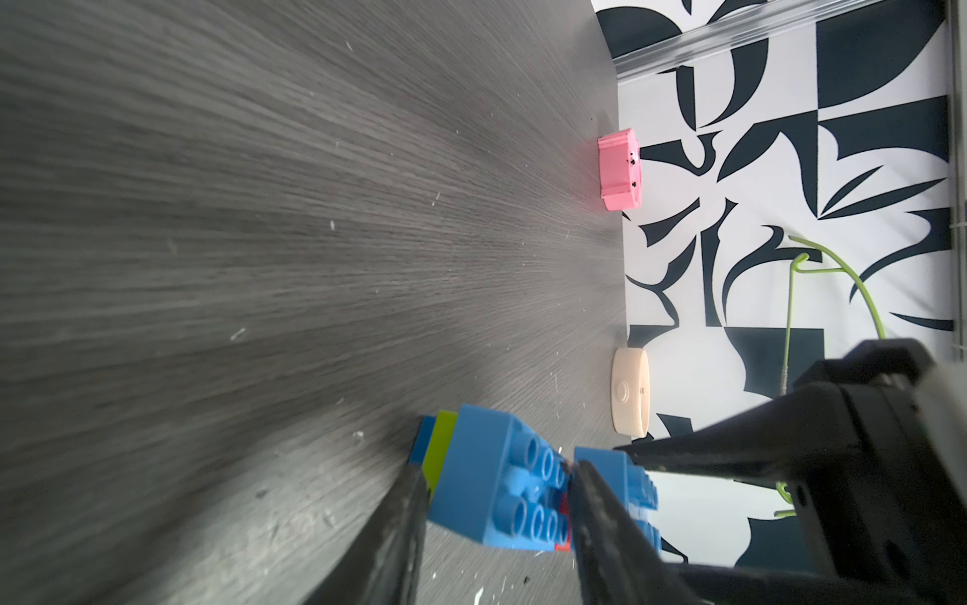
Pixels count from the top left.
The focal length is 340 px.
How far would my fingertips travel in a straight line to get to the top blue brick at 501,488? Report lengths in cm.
1.3cm
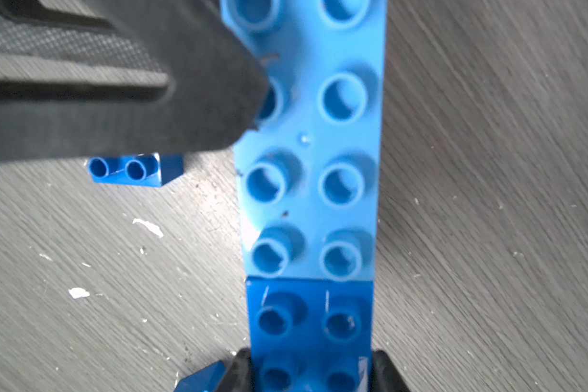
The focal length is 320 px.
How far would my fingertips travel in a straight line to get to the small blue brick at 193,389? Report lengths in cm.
11.5cm
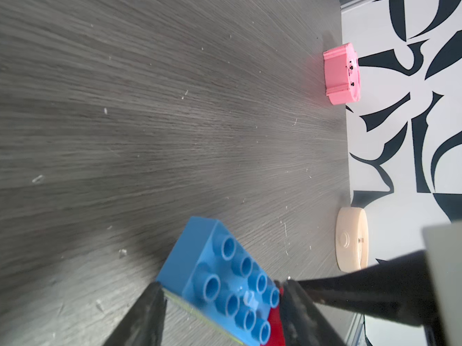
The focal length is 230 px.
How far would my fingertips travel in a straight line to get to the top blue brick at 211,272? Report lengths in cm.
1.7cm
